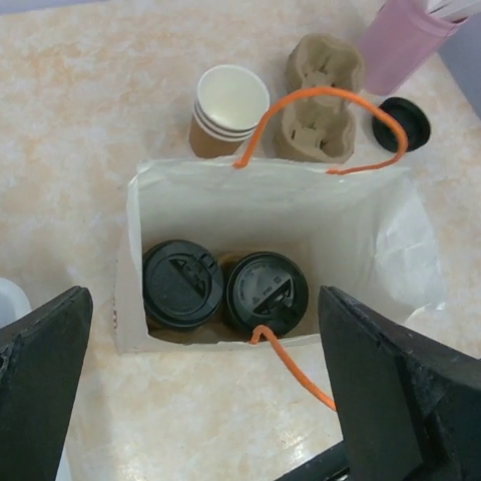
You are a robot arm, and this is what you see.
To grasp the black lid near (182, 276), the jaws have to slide left.
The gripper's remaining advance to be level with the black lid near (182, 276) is 0.164 m.
